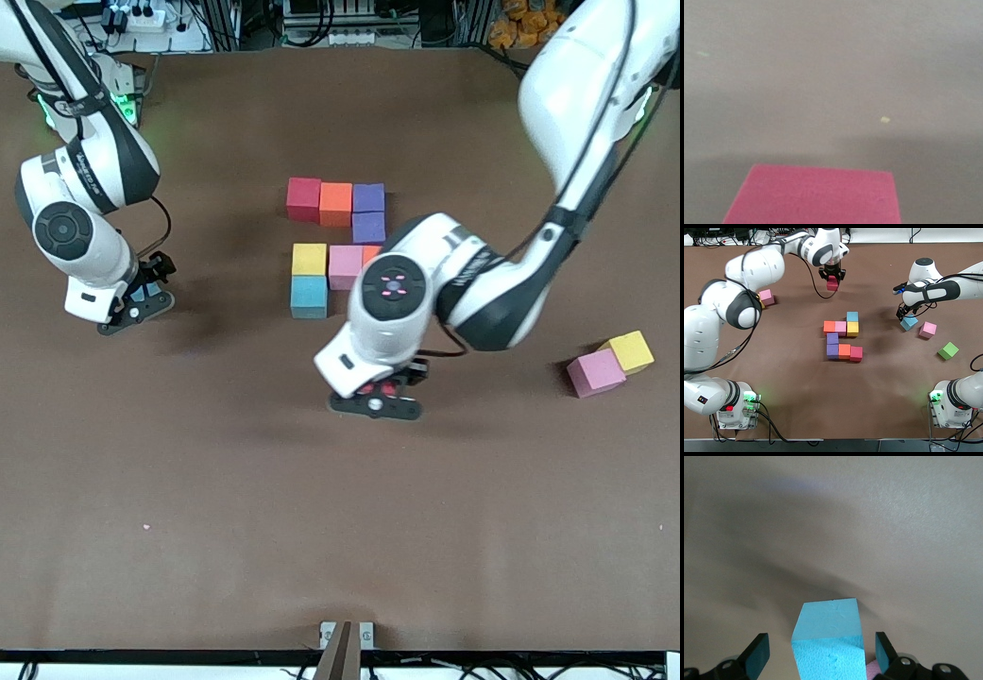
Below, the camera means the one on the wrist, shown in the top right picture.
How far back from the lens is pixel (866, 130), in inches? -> It's roughly 10.3 in from the lens.
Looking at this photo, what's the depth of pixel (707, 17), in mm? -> Pixel (707, 17) sits about 252 mm away.
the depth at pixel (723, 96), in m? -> Looks like 0.259 m.
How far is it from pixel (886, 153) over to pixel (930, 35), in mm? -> Approximately 80 mm.
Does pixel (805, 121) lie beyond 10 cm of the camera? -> yep
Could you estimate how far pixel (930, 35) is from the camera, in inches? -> Its depth is about 10.0 in.
